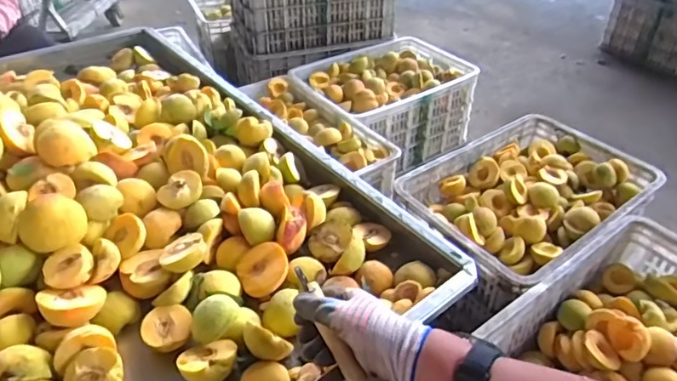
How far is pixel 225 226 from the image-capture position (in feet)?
2.485

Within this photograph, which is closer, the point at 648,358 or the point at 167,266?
the point at 167,266

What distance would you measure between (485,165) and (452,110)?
0.487 metres

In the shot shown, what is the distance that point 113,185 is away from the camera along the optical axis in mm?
731

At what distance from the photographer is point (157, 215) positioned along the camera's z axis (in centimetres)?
72.1

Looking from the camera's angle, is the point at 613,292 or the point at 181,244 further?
the point at 613,292

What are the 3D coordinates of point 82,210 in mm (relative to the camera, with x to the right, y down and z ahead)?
(-337, 25, 678)

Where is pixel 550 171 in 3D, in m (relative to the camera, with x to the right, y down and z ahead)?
(0.501, -0.046, 1.182)

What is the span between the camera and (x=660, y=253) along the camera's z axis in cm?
103.8

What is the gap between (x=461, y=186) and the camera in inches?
45.96

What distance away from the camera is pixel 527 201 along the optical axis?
1111mm

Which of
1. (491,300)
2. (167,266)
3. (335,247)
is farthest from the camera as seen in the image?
(491,300)

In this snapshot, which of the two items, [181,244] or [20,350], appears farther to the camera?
[181,244]

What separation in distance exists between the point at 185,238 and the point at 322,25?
3.715 feet

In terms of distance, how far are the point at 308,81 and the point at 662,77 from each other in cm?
191.5

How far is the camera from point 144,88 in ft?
3.465

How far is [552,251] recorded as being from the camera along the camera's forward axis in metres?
1.022

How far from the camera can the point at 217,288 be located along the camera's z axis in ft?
2.210

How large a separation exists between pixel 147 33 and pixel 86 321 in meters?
0.873

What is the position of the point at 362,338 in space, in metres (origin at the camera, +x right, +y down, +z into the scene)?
(0.023, 0.141, 0.491)

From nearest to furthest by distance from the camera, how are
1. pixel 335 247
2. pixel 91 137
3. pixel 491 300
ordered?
pixel 335 247
pixel 91 137
pixel 491 300

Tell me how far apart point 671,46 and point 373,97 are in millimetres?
1878

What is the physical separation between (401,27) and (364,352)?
7.829 feet
